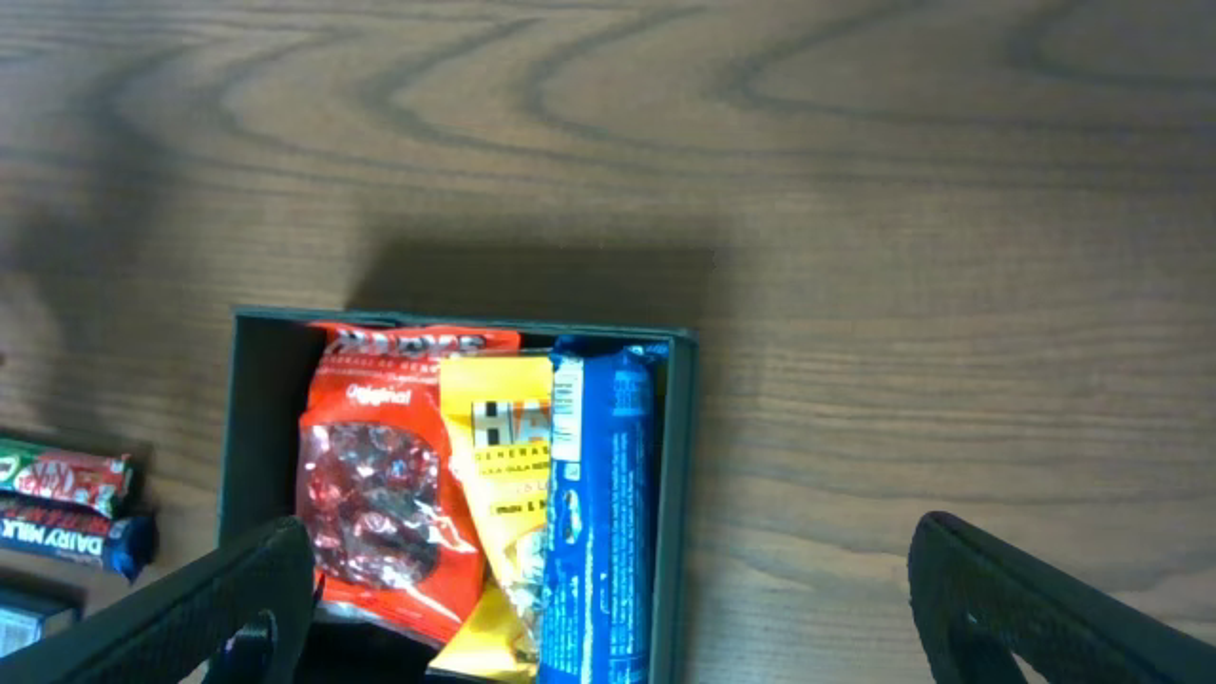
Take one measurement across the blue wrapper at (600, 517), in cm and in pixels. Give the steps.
Physical span ≈ 4.1 cm
Opposite edges: (548, 515), (650, 519)
Span in the image = √((650 - 548)² + (519 - 515)²) = 102 px
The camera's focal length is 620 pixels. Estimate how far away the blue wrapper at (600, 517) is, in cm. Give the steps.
Distance from the camera = focal length · physical span / span in the image = 620 · 4.1 / 102 = 24.9 cm
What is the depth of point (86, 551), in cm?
35.1
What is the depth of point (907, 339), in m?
0.287
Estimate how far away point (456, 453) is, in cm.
27.1
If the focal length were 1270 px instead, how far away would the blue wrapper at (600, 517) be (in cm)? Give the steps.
Distance from the camera = focal length · physical span / span in the image = 1270 · 4.1 / 102 = 51.0 cm
